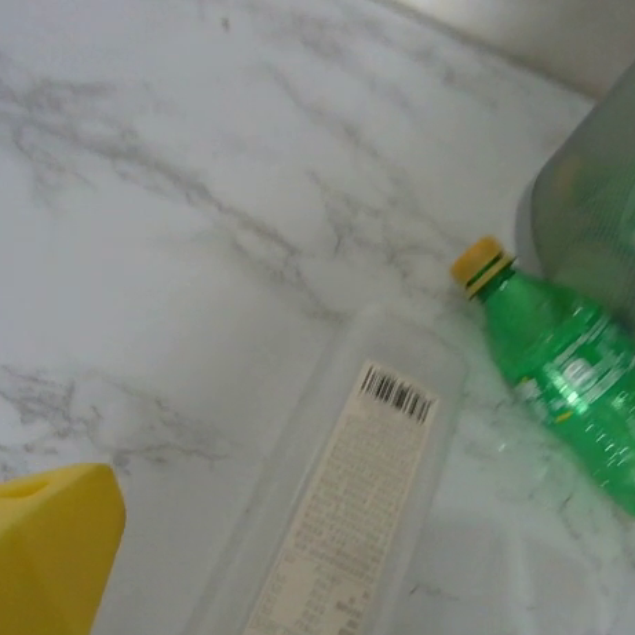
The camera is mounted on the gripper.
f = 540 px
> What is the Euclidean distance from the gripper fingertips to the barcode label at (x=349, y=511)?
Options: 0.375 m | 0.139 m | 0.085 m | 0.228 m
0.085 m
